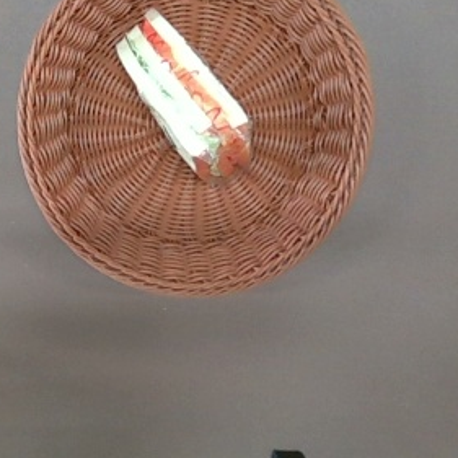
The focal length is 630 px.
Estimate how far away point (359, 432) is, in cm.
64.6
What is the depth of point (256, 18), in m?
0.537
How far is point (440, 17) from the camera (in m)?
0.541
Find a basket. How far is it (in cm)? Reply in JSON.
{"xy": [111, 184], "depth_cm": 58.5}
